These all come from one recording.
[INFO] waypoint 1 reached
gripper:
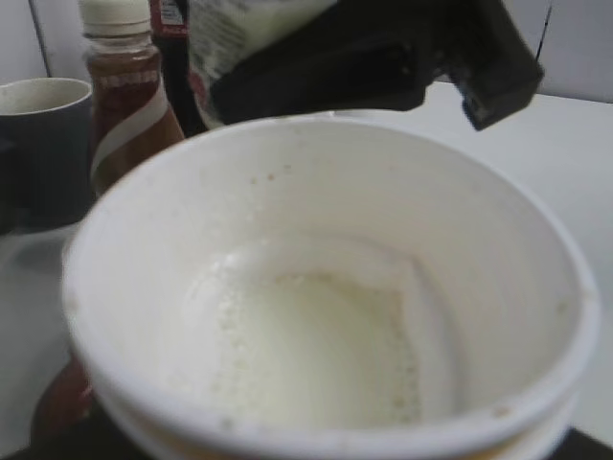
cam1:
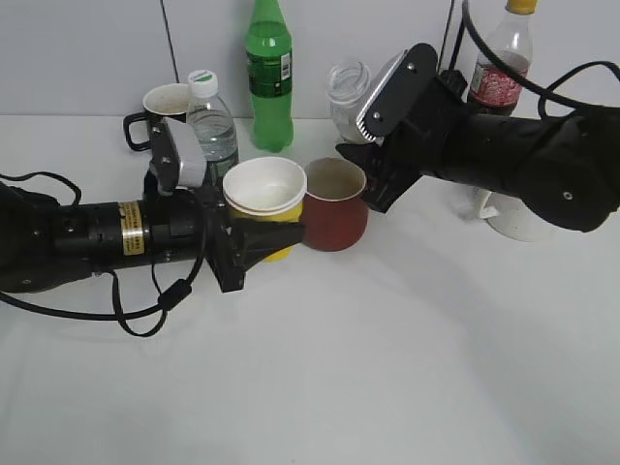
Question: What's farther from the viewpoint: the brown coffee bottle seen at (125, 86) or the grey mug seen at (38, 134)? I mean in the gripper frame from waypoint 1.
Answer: The grey mug.

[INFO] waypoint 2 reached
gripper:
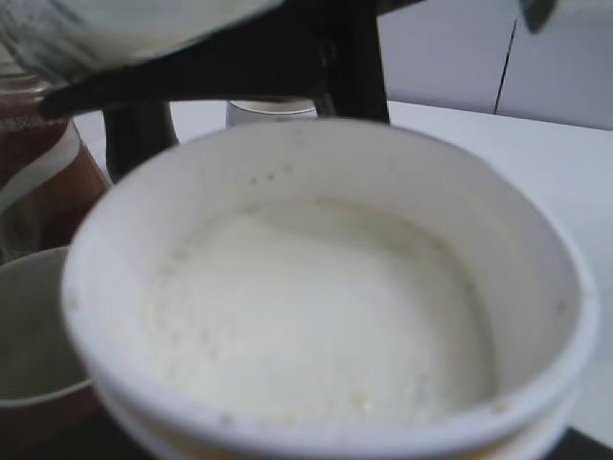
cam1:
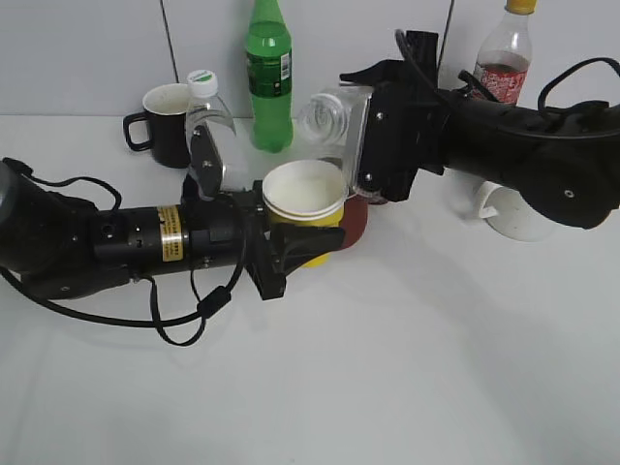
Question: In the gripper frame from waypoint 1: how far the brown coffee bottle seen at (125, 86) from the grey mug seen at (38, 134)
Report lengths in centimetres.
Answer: Roughly 10.5 centimeters.

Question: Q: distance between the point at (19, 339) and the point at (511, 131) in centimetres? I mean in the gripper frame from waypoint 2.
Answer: Roughly 51.0 centimeters.

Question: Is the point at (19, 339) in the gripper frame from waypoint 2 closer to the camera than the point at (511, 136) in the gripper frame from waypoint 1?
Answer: Yes.

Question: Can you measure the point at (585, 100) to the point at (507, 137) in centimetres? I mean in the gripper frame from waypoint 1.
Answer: Roughly 17.6 centimeters.

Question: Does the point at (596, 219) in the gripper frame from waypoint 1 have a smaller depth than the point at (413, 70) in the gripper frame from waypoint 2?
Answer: Yes.

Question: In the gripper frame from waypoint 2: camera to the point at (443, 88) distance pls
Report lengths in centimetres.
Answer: Roughly 60.2 centimeters.

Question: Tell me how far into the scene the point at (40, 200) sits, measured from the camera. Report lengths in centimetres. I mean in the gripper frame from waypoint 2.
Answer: Roughly 22.1 centimeters.

